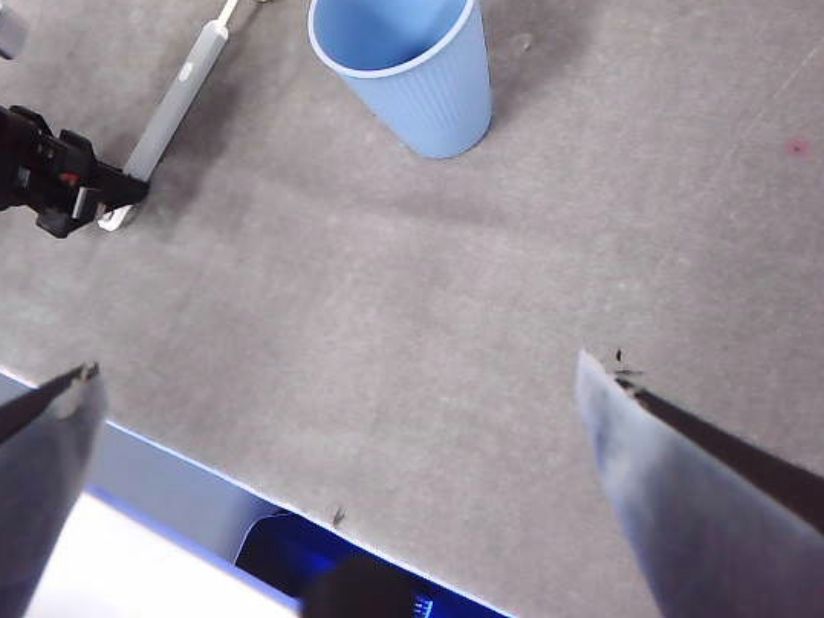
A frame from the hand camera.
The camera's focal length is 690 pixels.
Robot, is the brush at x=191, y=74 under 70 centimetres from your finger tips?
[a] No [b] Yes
b
